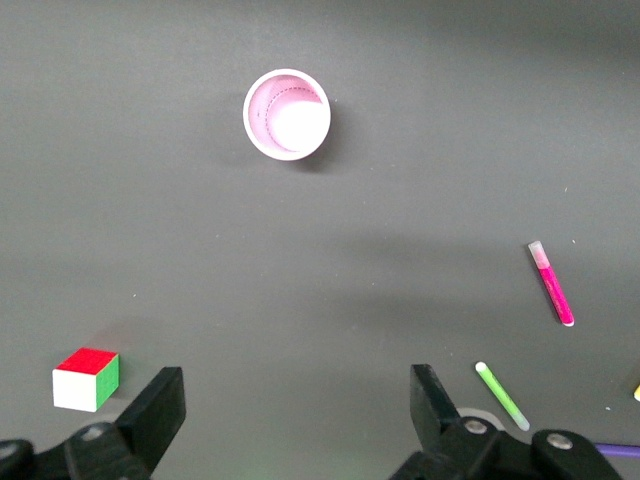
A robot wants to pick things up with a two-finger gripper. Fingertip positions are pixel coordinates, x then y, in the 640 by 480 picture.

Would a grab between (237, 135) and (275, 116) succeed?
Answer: Yes

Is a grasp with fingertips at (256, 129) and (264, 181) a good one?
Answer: No

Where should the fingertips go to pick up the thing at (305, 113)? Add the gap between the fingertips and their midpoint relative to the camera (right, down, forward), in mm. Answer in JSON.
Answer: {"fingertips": [[251, 82], [334, 92]], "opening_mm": 90, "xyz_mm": [-32, -169, 415]}

